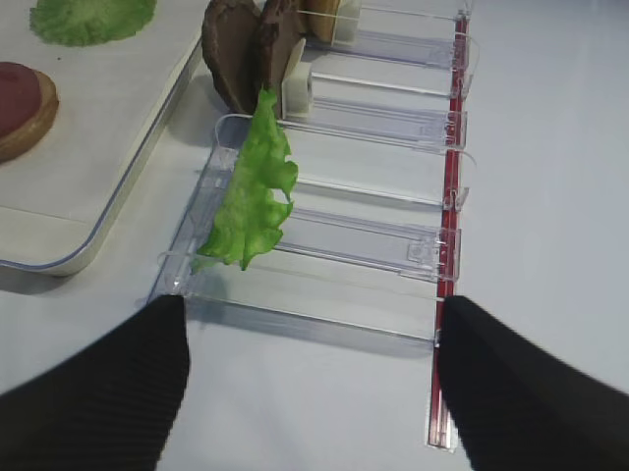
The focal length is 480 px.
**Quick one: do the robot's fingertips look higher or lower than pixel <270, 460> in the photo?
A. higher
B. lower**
A

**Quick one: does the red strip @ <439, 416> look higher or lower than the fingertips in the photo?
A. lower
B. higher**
A

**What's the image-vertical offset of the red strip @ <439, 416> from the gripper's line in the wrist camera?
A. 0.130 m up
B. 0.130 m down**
B

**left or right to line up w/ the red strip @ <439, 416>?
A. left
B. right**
B

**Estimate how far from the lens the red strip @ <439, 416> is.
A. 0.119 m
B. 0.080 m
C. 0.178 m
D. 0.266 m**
D

